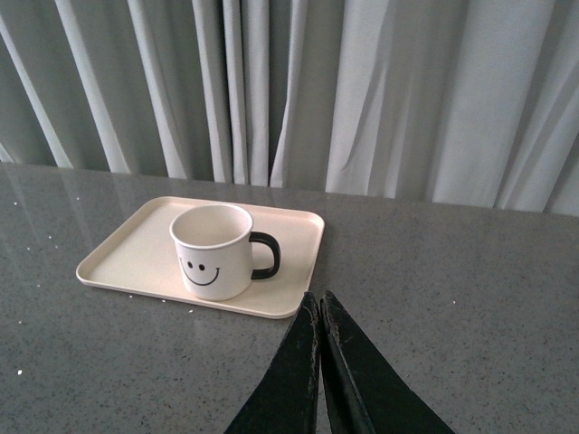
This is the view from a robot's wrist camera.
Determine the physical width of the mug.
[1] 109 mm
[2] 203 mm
1
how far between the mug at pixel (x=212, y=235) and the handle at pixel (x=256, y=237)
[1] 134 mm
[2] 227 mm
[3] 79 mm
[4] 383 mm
3
